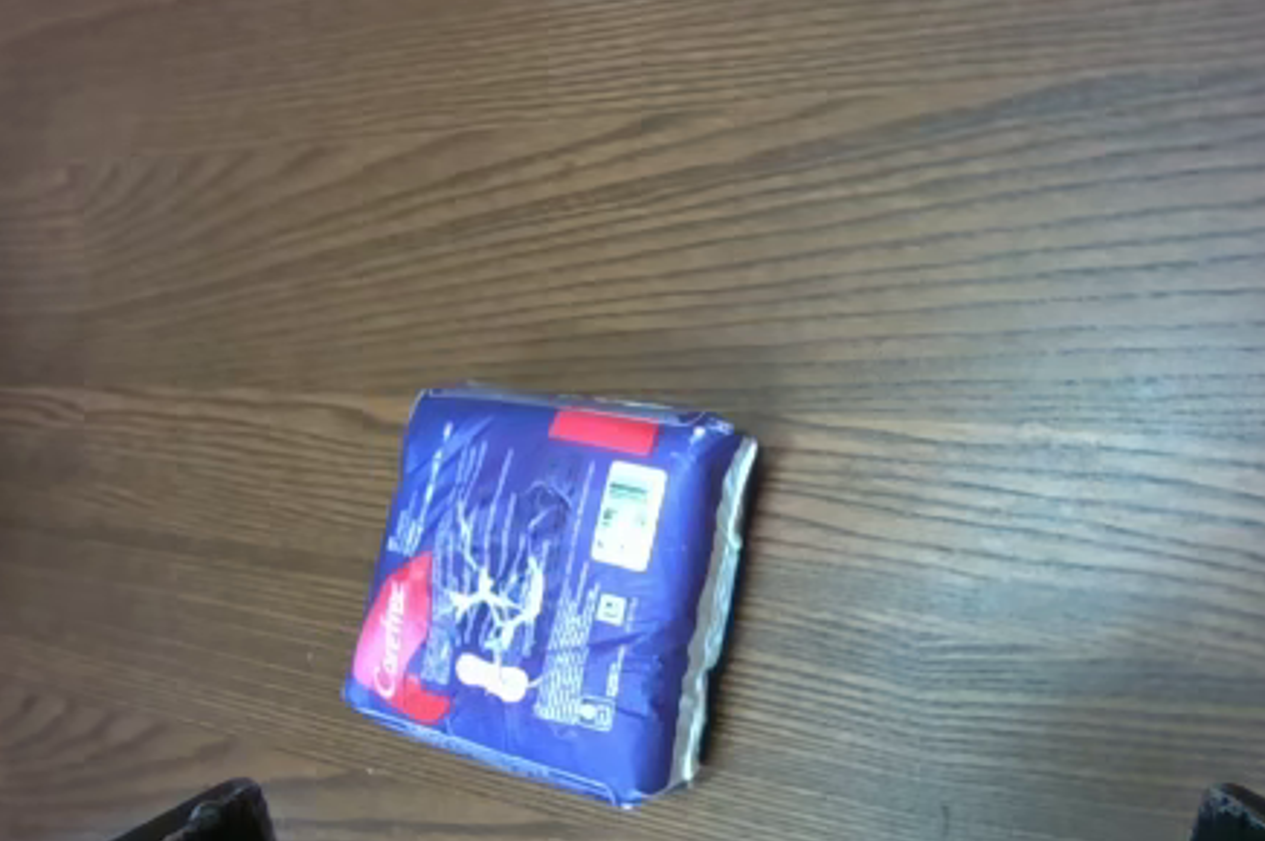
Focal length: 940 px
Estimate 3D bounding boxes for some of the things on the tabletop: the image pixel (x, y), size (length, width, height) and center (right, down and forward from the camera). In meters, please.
- purple plastic package: [549, 601]; [0.123, 0.120, 0.066]; [-0.022, 0.056, 0.338] m

